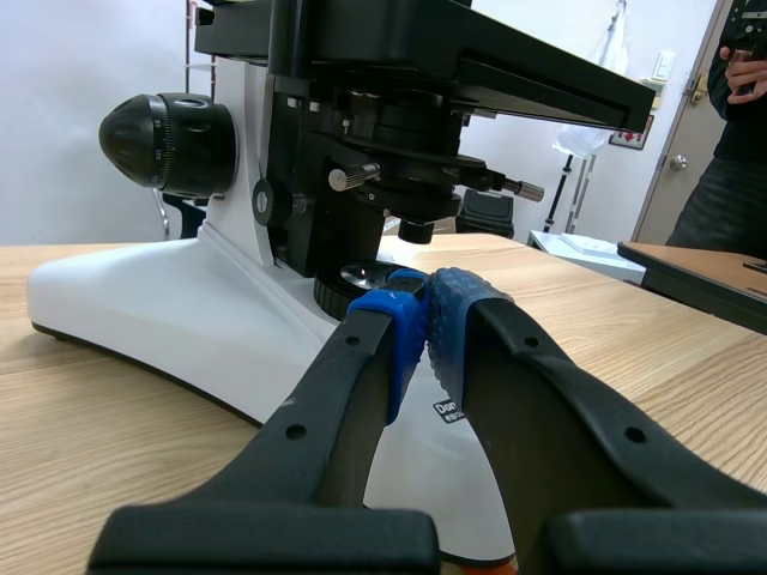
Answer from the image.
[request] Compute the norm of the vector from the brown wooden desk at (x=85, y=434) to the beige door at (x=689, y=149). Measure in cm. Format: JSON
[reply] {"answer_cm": 324.1}
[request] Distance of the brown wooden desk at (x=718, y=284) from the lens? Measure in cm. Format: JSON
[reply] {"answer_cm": 75.2}
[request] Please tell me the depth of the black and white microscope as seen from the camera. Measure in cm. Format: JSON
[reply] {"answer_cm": 20.0}
